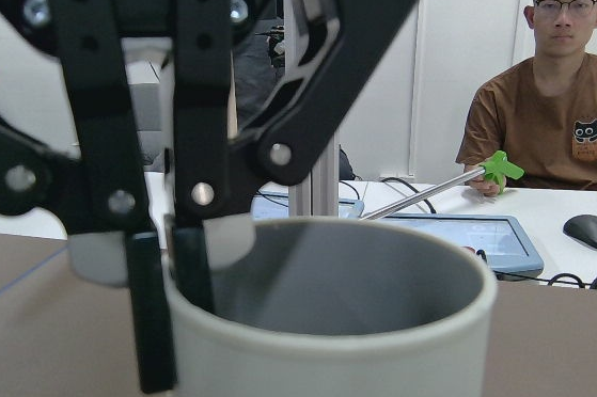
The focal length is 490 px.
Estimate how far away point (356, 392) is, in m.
0.097
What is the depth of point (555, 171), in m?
1.400
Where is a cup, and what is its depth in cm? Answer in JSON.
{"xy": [341, 346], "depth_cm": 9.5}
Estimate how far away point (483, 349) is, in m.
0.116
